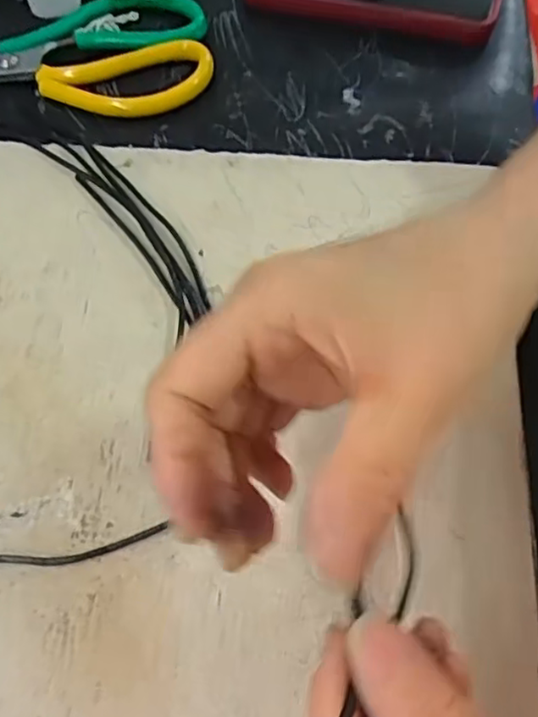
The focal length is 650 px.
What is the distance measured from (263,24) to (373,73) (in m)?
0.083

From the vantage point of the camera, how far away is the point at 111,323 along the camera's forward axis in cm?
30.0

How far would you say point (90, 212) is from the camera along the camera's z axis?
328 millimetres

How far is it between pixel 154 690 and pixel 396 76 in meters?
0.360

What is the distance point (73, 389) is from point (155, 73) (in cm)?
23.0

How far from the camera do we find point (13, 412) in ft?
0.925

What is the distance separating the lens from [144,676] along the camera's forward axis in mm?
230

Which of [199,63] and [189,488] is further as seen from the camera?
[199,63]

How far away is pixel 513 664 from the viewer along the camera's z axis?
0.225 m

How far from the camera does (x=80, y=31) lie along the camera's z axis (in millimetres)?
417

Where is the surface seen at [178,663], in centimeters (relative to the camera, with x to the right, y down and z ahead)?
(-3.2, 11.1, 23.2)

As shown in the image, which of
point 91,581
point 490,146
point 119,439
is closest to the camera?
point 91,581

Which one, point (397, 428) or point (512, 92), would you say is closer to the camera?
point (397, 428)

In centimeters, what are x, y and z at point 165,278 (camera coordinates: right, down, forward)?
(-4.7, -3.7, 30.4)

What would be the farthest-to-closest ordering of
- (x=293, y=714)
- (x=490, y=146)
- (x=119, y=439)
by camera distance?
(x=490, y=146) → (x=119, y=439) → (x=293, y=714)

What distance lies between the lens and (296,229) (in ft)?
1.030

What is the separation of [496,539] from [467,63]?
0.300 m

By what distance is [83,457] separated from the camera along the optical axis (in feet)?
0.885

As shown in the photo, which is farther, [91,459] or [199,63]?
[199,63]

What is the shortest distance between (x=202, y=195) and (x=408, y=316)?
0.194 m

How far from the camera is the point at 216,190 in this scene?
33.2cm

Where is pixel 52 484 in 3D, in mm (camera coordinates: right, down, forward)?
(-87, 51, 265)

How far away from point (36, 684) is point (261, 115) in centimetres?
31.4
